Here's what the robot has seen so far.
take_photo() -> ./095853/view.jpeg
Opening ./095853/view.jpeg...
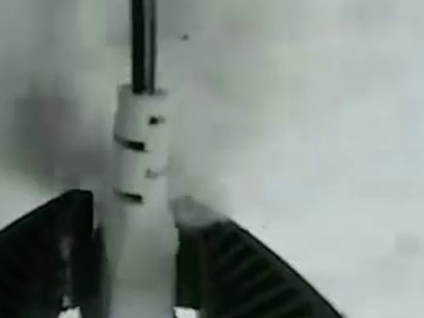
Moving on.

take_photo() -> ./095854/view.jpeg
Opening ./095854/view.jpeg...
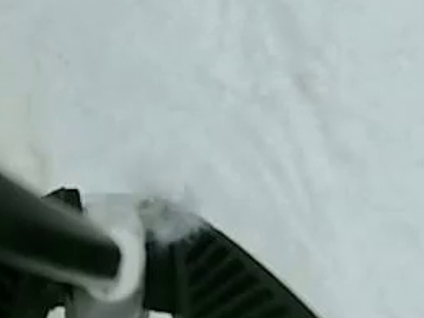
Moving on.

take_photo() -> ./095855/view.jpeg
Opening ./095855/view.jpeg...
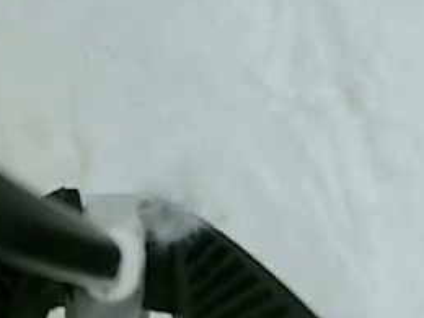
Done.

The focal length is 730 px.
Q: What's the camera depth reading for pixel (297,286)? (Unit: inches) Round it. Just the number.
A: 9
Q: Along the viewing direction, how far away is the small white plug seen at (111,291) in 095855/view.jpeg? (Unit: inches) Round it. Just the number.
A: 5
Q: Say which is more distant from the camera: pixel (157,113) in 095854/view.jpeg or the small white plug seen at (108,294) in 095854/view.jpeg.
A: pixel (157,113) in 095854/view.jpeg
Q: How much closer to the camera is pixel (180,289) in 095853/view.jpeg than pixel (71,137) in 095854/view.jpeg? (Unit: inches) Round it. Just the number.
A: 5
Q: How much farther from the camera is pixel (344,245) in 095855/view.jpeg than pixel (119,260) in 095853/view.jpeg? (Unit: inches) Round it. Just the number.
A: 5
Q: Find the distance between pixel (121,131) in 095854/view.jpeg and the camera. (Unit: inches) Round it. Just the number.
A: 10
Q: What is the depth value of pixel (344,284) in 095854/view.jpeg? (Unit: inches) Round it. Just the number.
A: 9
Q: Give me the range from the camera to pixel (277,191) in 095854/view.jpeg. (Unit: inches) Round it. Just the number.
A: 9
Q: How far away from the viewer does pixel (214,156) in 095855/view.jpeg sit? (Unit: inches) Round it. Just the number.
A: 10
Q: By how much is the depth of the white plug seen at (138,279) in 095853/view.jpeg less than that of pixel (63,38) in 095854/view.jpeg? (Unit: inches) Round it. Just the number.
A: 6
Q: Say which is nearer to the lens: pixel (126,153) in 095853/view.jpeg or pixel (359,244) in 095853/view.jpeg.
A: pixel (126,153) in 095853/view.jpeg
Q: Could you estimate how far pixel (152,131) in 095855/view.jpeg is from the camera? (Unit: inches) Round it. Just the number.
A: 10
